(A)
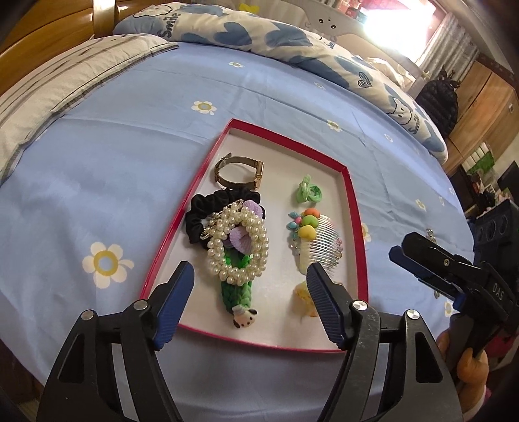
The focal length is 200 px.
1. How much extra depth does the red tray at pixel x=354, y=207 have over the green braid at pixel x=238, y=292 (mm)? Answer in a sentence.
The red tray at pixel x=354, y=207 is 104 millimetres farther back.
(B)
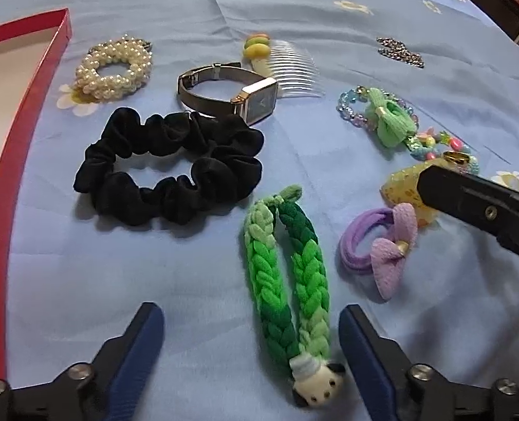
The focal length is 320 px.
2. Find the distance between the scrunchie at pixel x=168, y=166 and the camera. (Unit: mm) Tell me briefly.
Somewhere near 160 millimetres.
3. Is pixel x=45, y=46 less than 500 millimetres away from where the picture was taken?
yes
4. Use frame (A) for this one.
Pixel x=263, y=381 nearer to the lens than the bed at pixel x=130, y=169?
yes
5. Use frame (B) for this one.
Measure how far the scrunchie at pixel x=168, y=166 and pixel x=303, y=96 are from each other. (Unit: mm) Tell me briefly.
Approximately 113 millimetres.
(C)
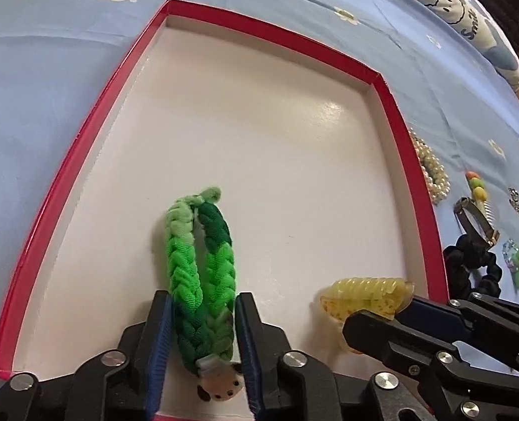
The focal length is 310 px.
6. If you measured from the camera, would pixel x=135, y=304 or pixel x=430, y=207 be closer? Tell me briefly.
Looks like pixel x=135, y=304.
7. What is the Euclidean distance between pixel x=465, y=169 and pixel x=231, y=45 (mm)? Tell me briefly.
Roughly 296 millimetres in a straight line.
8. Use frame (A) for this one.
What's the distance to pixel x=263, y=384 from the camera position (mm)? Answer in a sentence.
It's roughly 126 millimetres from the lens.
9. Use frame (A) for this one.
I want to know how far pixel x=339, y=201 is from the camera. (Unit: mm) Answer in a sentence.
Pixel x=339, y=201 sits about 296 millimetres away.
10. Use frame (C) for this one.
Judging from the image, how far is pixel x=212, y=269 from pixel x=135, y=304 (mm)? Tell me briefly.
Roughly 37 millimetres in a straight line.
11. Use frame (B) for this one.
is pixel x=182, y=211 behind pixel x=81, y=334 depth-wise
yes
